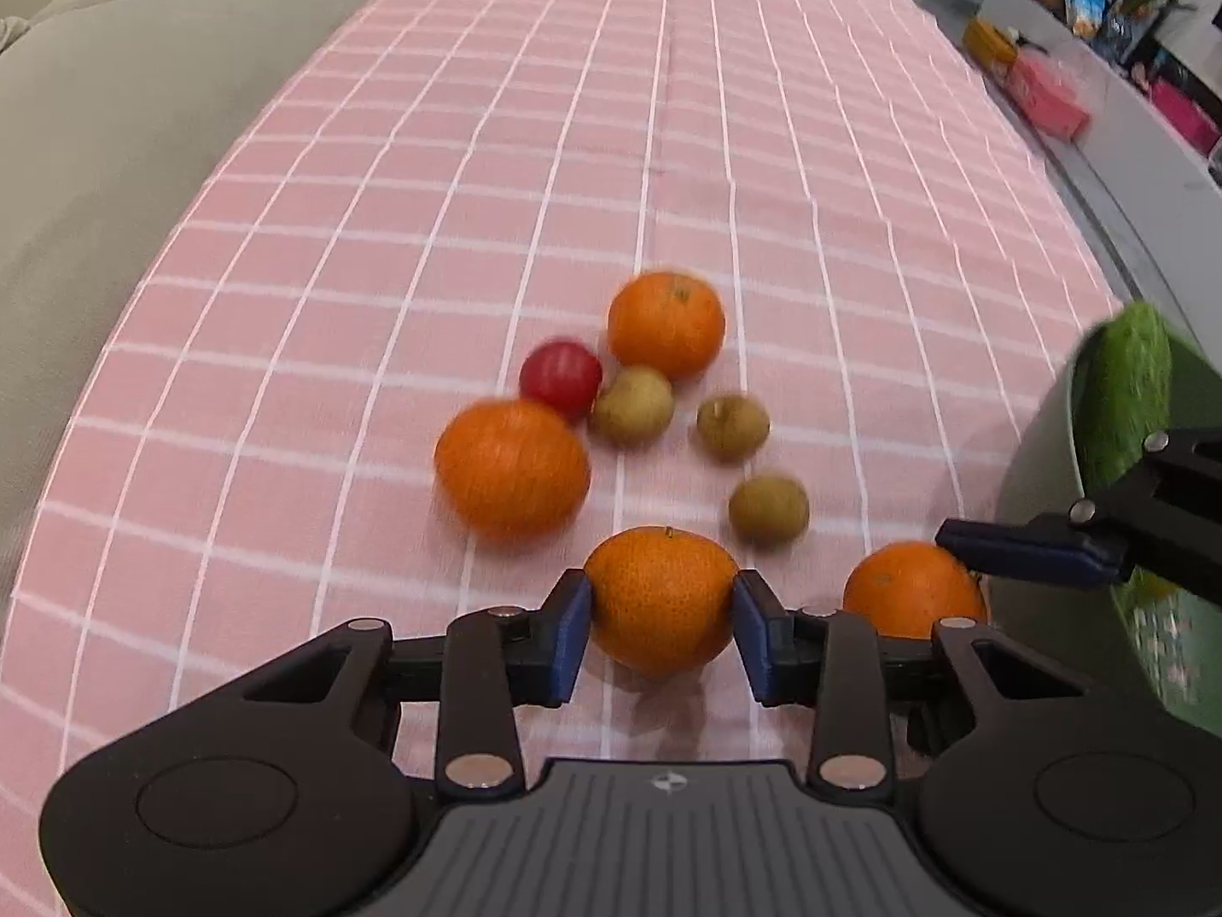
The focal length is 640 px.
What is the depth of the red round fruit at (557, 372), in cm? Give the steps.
Actual size ~ 2.7 cm
Edge pixels: (527, 356), (597, 393)
Size in the image = sqrt((597 - 527)**2 + (393 - 356)**2) = 79 px
Distance = focal length * actual size / size in the image = 640 * 2.7 / 79 = 21.9 cm
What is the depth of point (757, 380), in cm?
25.7
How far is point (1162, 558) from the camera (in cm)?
10.9
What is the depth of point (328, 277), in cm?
23.9
